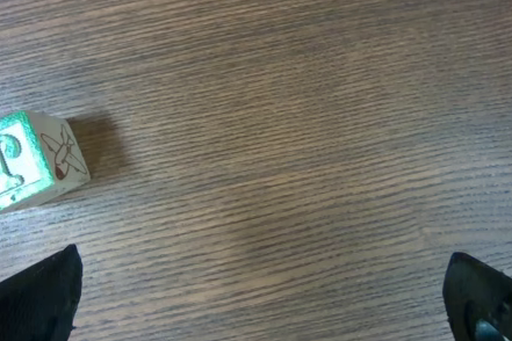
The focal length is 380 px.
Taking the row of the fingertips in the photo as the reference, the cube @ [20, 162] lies above it.
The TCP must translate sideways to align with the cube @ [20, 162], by 0.086 meters left.
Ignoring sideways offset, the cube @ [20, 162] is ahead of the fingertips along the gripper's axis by 0.044 meters.
